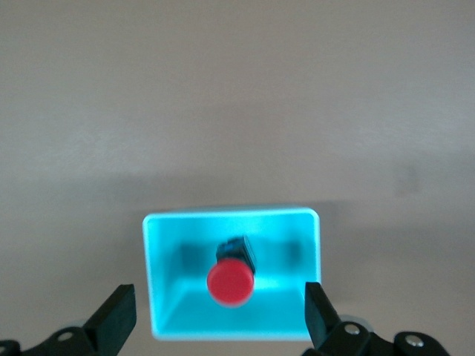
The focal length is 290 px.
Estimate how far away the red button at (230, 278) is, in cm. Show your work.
Real span: about 3.9 cm
Edges: (230, 258), (230, 306)
Apparent span = 306 - 258 = 48 px
Depth = focal length * real span / apparent span = 290 * 3.9 / 48 = 23.6 cm
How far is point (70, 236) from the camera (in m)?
0.318
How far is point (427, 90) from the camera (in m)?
0.274
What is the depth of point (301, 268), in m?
0.294
